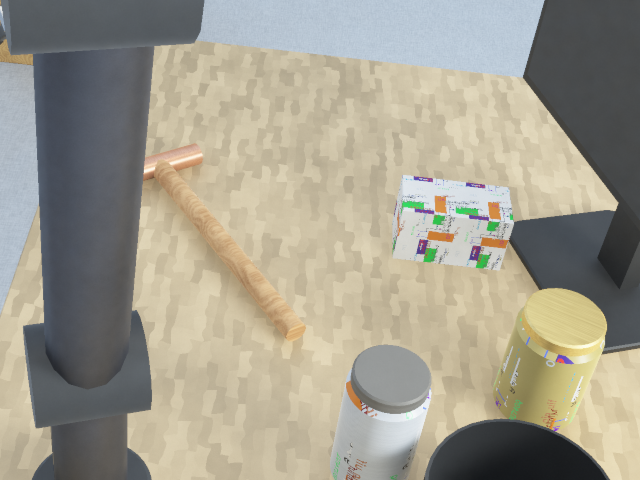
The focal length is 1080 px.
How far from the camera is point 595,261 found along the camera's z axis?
129.2 cm

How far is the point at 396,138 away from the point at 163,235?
0.369 m

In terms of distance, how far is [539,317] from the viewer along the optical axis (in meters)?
1.036

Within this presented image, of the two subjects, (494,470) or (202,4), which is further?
(494,470)

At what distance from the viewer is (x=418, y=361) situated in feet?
3.142

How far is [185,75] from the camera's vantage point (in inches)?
59.17

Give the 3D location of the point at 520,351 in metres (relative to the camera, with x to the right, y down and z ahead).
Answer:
(0.194, 0.108, 1.047)

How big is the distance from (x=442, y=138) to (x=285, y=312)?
431 mm

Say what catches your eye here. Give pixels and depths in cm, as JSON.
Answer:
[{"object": "jar", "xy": [550, 358], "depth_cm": 102.4}, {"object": "hammer", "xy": [219, 236], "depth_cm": 122.6}]

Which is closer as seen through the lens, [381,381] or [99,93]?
[99,93]

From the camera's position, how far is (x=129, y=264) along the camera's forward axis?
0.701m

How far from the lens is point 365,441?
3.126ft

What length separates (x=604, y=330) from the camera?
3.391 feet

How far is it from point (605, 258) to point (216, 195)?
0.471 m

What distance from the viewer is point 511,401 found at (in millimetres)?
1084

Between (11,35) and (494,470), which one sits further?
(494,470)

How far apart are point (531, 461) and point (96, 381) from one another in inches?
16.84

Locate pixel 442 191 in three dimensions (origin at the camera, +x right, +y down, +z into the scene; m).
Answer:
(0.142, -0.056, 1.254)
